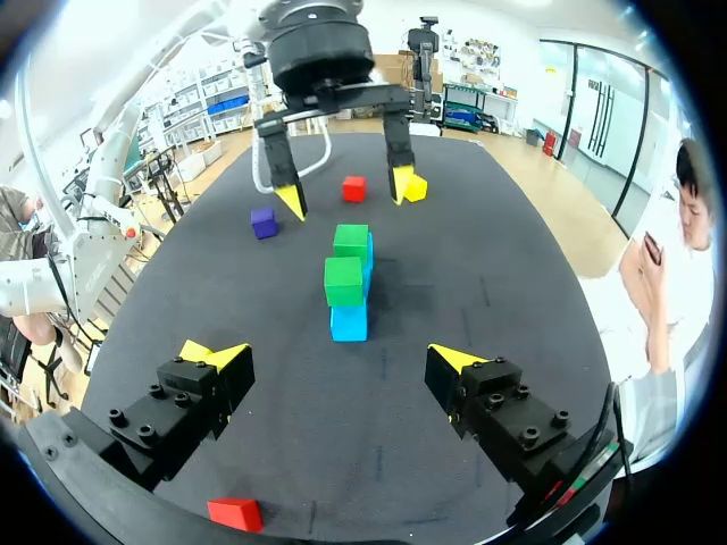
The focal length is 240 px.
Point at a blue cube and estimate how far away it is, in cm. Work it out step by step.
Location: (349, 320)
Opposite edges: (330, 323), (366, 321)
Size in the image = √((366 − 330)² + (323 − 321)²) = 36 px
True size ≈ 3.0 cm
Distance = focal length × true size / size in the image = 240 × 3.0 / 36 = 20.0 cm
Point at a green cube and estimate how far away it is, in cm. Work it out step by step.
Location: (342, 277)
Opposite edges: (342, 258), (344, 306)
Size in the image = √((344 − 342)² + (306 − 258)²) = 48 px
True size ≈ 3.9 cm
Distance = focal length × true size / size in the image = 240 × 3.9 / 48 = 19.5 cm
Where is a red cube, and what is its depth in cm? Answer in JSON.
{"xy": [354, 184], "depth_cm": 34.5}
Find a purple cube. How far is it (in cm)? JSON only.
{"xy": [264, 221], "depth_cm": 30.0}
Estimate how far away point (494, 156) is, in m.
2.477
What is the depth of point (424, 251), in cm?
28.3
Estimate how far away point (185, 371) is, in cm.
6.0
